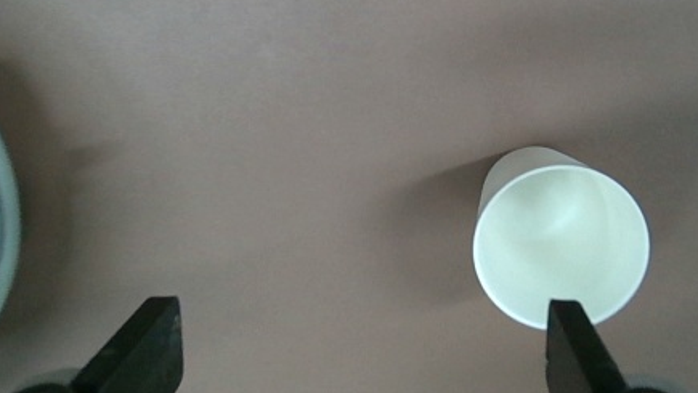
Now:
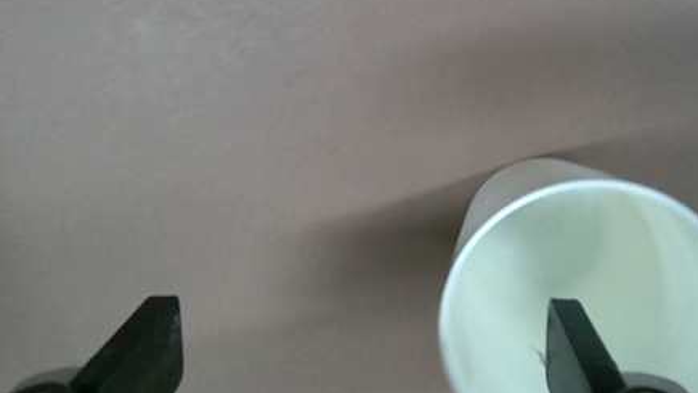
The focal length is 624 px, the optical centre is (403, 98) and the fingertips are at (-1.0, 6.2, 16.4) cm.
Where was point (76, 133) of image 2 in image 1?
[219, 123]
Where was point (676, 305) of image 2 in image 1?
[611, 246]
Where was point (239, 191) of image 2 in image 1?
[332, 164]
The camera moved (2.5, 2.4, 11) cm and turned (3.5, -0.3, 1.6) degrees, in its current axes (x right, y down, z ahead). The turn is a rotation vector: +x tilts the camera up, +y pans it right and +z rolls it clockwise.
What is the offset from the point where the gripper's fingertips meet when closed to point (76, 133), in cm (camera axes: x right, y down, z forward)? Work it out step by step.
Match in image 1: (219, 123)
Lens distortion: small
With the camera's turn undone = (219, 123) rotated by (-3.5, 0.3, -1.6) degrees = (223, 166)
Disparity in x = 223 - 76 = 147 px
Pixels from centre = 223 - 403 = -180 px
Depth = (focal length * move right - pixels from centre * move ahead) / disparity = (624 * 2.5 - (-180) * 11) / 147 = (1560 - (-1980)) / 147 = 3540 / 147 = 24.1 cm
Right of the camera = (x - centre x) * depth / focal length = (76 - 403) * 24.1 / 624 = -12.6 cm
Down from the camera = (y - centre y) * depth / focal length = (133 - 98) * 24.1 / 624 = 1.4 cm
Offset = (right, down, depth) - fingertips = (-12.6, 1.4, 24.1) - (-1.0, 6.2, 16.4) = (-11.6, -4.8, 7.7) cm
Between the fingers? no
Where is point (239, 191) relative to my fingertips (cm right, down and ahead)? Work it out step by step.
Match in image 1: (332, 164)
Lens distortion: small
With the camera's turn undone = (332, 164) rotated by (-3.5, 0.3, -1.6) degrees = (337, 205)
Disparity in x = 337 - 239 = 98 px
Pixels from centre = 337 - 403 = -66 px
Depth = (focal length * move right - pixels from centre * move ahead) / disparity = (624 * 2.5 - (-66) * 11) / 98 = (1560 - (-726)) / 98 = 2286 / 98 = 23.3 cm
Right of the camera = (x - centre x) * depth / focal length = (239 - 403) * 23.3 / 624 = -6.1 cm
Down from the camera = (y - centre y) * depth / focal length = (191 - 98) * 23.3 / 624 = 3.5 cm
Offset = (right, down, depth) - fingertips = (-6.1, 3.5, 23.3) - (-1.0, 6.2, 16.4) = (-5.1, -2.7, 6.9) cm
Between the fingers? no
